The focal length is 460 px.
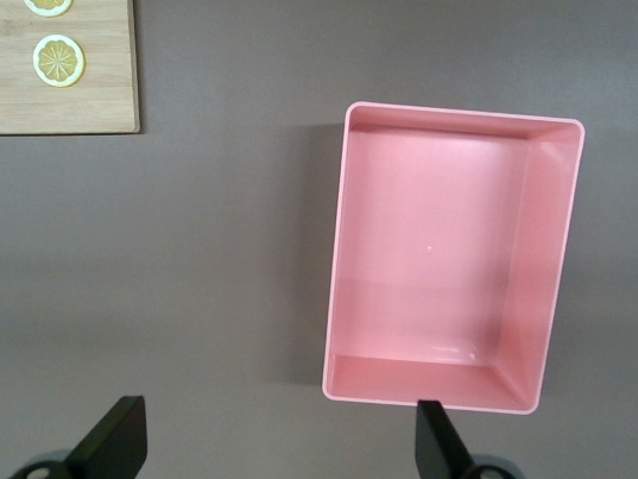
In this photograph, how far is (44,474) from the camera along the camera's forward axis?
10.3cm

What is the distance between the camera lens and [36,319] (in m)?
0.60

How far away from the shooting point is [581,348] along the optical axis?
0.60 meters

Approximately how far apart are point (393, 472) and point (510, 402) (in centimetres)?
20.7

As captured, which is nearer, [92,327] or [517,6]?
[517,6]

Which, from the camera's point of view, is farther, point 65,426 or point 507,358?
point 65,426

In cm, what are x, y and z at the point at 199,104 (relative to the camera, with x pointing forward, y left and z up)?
(55.8, 14.6, 16.5)

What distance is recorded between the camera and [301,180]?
0.57 m

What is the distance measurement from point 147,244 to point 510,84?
49.0 cm

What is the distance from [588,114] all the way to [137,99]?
21.57 inches

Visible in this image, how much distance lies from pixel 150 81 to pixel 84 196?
6.56 inches

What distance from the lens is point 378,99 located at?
557 millimetres

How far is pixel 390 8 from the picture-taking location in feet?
1.77

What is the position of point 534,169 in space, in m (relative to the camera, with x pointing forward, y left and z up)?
(0.554, -0.259, 0.085)

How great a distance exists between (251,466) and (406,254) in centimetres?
36.4

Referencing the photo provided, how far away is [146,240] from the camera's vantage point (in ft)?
1.92

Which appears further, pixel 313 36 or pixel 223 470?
pixel 223 470

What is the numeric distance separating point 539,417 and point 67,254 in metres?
0.67

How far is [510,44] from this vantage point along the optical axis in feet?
1.79

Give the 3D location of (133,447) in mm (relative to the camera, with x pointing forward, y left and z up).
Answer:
(141, 57, -64)

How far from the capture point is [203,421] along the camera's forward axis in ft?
2.05
